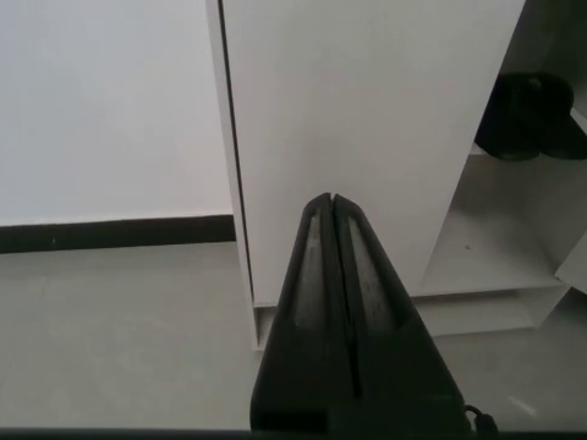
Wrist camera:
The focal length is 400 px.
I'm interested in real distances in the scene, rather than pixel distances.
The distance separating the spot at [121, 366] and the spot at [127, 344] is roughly 41 millimetres.
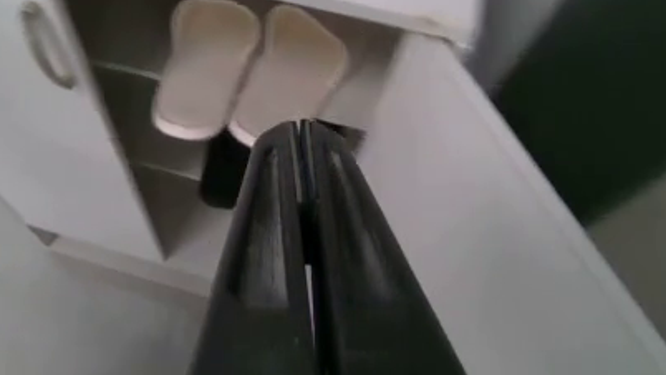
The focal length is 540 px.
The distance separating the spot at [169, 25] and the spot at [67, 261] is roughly 701 millimetres.
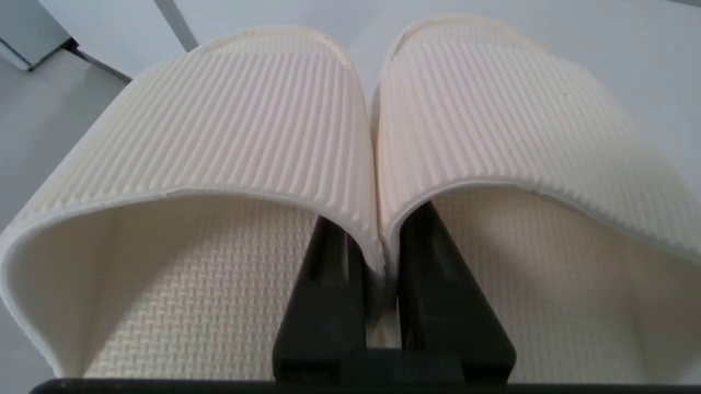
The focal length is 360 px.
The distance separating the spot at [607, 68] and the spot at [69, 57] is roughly 1871 millimetres.
